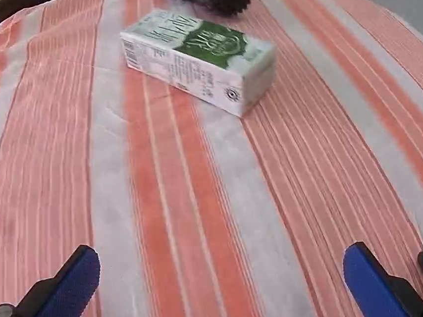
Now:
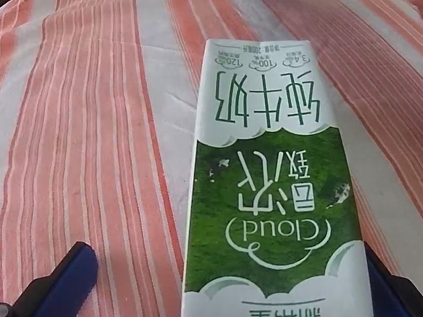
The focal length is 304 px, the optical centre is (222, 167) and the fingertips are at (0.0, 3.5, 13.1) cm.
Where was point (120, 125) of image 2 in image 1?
[69, 129]
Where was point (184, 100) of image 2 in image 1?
[114, 111]
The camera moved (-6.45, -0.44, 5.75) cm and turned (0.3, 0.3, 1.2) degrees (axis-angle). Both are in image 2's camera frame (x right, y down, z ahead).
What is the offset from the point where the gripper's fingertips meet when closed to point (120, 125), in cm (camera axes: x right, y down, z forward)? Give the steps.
Same point in image 1: (69, 129)
Lens distortion: too large to triangulate
Estimated depth: about 14.9 cm
Right of the camera: about -5.3 cm
Down from the camera: about -2.1 cm
Offset = (right, down, depth) - fingertips = (-5.3, -2.1, 14.9) - (0.0, 3.5, 13.1) = (-5.3, -5.6, 1.8) cm
Would the fingertips close on that exact spot? no
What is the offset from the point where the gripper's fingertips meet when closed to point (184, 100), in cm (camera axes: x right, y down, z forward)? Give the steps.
Same point in image 1: (114, 111)
Lens distortion: too large to triangulate
Estimated depth: about 16.0 cm
Right of the camera = (x - centre x) * depth / focal length = (184 - 222) * 16.0 / 304 = -2.0 cm
Down from the camera = (y - centre y) * depth / focal length = (100 - 167) * 16.0 / 304 = -3.5 cm
Offset = (right, down, depth) - fingertips = (-2.0, -3.5, 16.0) - (0.0, 3.5, 13.1) = (-2.0, -7.0, 2.9) cm
Would the fingertips close on that exact spot? no
